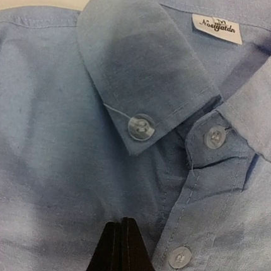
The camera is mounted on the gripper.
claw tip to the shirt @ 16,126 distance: 7.3cm
